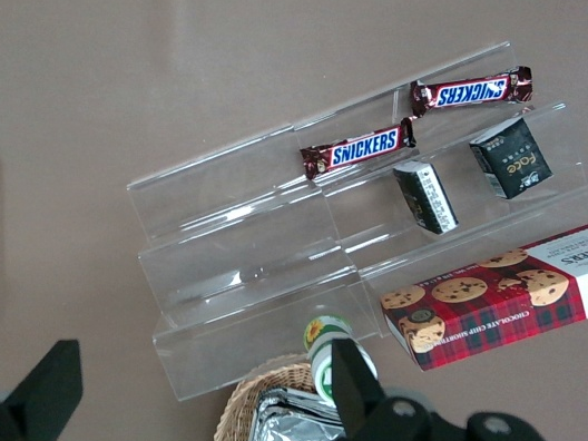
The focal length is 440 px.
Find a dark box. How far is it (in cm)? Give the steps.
Pixel: (510, 156)
Edges: (493, 127), (528, 188)
Span in the image = √((528 - 493)² + (188 - 127)²) = 70 px
Actual span ≈ 7.4 cm
Depth = focal length · actual span / span in the image = 440 · 7.4 / 70 = 46.5 cm
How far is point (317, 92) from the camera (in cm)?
56.9
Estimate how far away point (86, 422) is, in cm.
62.7
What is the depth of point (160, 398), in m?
0.622
